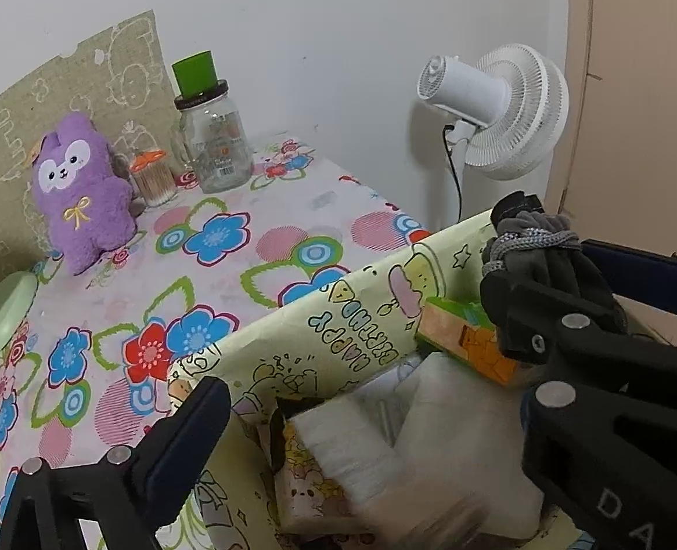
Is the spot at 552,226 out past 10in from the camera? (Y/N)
N
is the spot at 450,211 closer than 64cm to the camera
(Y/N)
N
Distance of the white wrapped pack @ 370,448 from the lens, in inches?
~5.6in
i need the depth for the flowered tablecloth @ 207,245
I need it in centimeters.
~37.6cm
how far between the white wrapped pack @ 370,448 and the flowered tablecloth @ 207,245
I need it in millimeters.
~301mm
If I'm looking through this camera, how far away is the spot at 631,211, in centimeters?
~79.5cm
